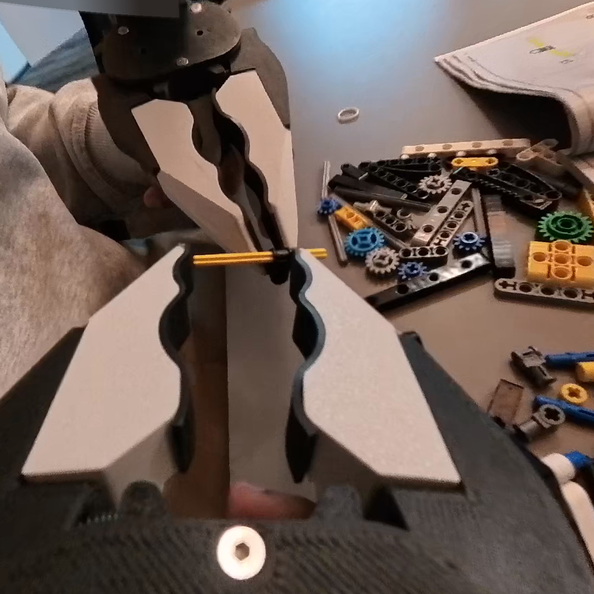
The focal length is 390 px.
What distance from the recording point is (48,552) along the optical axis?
47 mm

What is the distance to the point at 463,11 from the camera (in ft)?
1.242

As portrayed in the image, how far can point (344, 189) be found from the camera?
0.835 feet

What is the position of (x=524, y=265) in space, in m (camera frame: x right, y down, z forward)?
(0.105, -0.016, 0.203)

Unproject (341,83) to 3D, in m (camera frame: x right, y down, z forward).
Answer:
(0.036, -0.192, 0.352)

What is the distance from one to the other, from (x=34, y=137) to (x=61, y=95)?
0.037 metres

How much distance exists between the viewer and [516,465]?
0.072m

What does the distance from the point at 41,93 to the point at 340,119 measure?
0.779ft

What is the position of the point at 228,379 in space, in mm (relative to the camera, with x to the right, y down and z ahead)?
(-37, 41, 196)

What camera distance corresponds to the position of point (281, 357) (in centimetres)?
19.8

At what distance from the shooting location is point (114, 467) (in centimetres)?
6.1

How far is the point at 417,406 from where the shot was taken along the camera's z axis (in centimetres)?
8.0

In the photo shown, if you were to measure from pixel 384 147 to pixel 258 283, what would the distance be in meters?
0.139

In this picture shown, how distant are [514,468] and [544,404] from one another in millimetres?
100

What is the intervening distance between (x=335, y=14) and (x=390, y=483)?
52.7 cm

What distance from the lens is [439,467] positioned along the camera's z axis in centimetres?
6.9

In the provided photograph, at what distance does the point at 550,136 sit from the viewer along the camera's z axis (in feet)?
0.828
